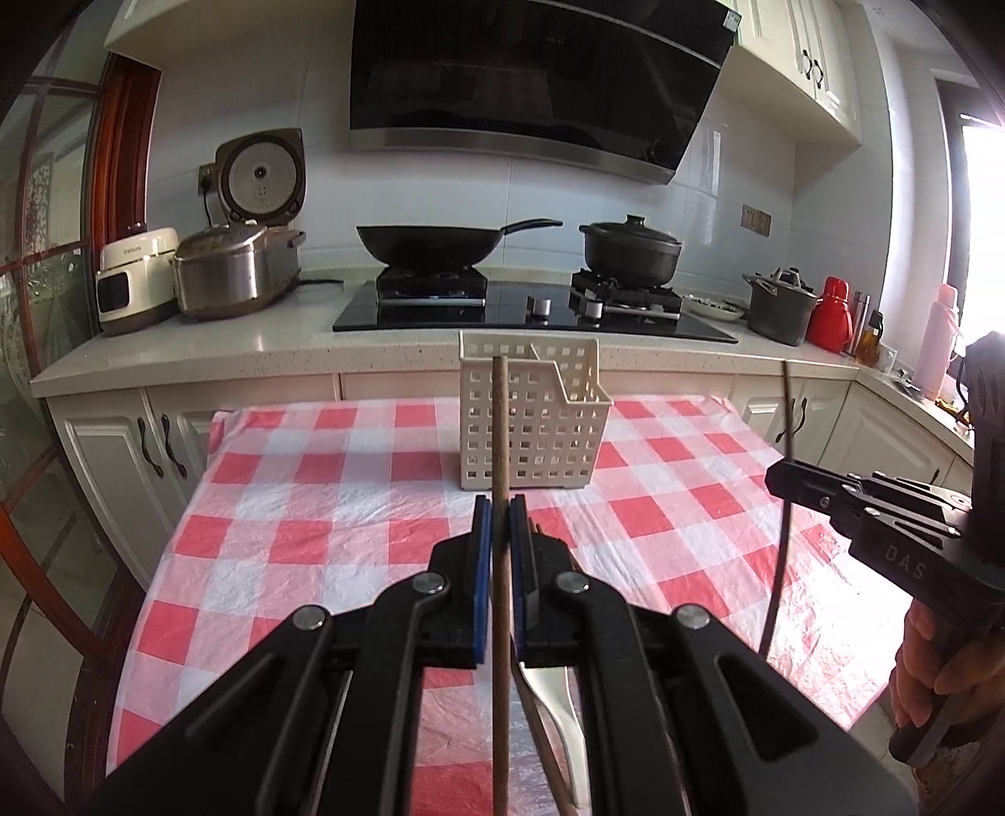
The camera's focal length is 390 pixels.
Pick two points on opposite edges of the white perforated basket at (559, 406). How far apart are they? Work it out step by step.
Physical size: about 16.0 cm
Opposite edges: (535, 336), (536, 486)
Size in the image = sqrt((536 - 535)^2 + (486 - 336)^2) = 150 px
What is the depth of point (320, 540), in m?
0.314
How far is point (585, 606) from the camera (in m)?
0.066
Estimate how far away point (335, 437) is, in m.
0.467
